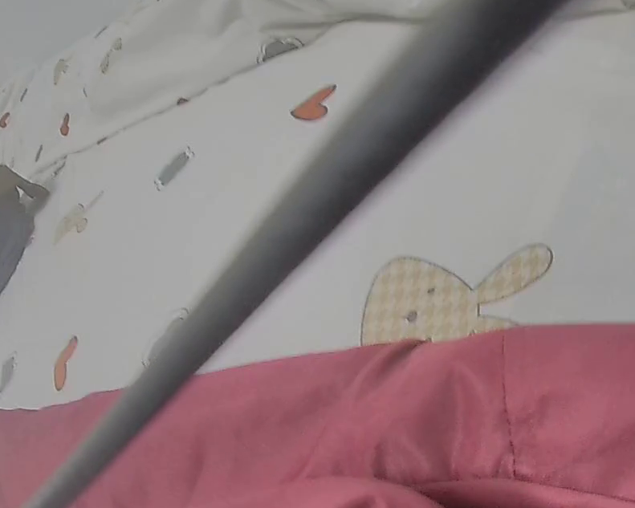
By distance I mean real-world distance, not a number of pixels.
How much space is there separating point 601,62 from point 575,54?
0.66 inches

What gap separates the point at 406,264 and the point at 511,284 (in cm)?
4.8

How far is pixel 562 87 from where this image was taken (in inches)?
7.83

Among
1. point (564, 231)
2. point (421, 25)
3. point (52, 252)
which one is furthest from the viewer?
point (52, 252)

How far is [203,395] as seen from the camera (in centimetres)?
18.1

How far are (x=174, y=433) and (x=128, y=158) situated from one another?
0.392 m

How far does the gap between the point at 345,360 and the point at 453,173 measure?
0.355ft

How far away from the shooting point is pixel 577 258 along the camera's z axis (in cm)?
14.1

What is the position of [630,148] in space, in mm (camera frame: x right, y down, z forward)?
(133, -57, 156)

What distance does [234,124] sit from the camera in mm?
367

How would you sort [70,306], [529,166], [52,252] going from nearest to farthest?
[529,166], [70,306], [52,252]

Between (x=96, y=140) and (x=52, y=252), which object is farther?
(x=96, y=140)

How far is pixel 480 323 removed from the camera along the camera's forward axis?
0.147m

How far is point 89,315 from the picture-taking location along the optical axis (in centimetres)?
32.9

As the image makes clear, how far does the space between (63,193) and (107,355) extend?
406 millimetres

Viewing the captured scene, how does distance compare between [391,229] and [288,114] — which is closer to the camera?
[391,229]

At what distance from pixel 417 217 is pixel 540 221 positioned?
5.7 centimetres

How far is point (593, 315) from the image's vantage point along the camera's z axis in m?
0.125

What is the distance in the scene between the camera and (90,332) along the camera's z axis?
0.313 metres

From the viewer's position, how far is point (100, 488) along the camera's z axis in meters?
0.192

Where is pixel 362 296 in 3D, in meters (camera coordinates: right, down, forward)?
(0.020, 0.018, 0.185)

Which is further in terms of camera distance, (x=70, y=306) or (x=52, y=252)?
(x=52, y=252)

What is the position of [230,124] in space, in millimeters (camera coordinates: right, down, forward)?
(-75, -110, 371)
